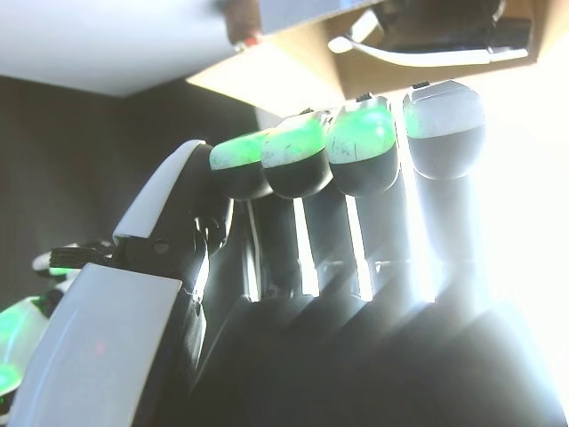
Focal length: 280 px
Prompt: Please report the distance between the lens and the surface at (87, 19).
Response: 317mm

